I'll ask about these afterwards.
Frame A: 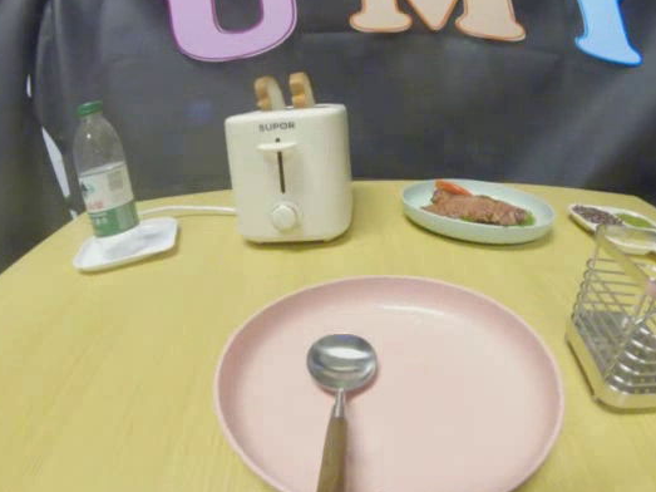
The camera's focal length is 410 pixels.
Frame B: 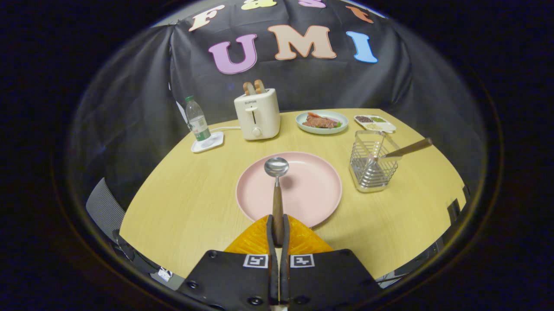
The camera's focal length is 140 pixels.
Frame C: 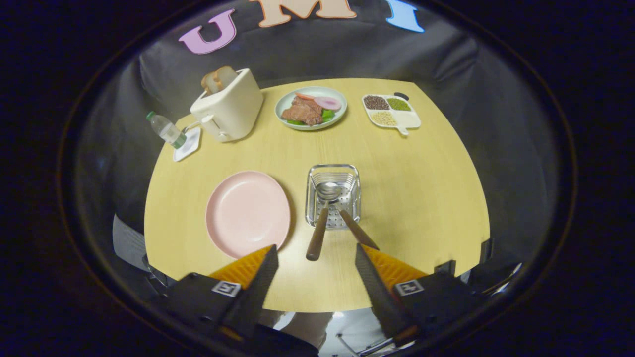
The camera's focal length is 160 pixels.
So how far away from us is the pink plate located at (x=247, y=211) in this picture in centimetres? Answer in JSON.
{"estimate_cm": 32.3}
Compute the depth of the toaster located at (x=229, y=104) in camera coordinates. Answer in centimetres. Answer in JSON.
{"estimate_cm": 29.0}
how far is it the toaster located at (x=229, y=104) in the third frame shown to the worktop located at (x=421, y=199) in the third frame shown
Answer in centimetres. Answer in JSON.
{"estimate_cm": 50.2}
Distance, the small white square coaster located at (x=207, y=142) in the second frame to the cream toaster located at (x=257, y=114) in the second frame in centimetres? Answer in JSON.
{"estimate_cm": 25.0}
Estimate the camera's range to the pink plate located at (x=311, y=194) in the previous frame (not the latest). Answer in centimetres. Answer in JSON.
{"estimate_cm": 26.6}
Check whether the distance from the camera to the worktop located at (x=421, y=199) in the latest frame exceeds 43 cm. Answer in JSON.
{"estimate": false}
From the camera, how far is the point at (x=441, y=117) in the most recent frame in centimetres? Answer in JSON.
{"estimate_cm": 39.4}
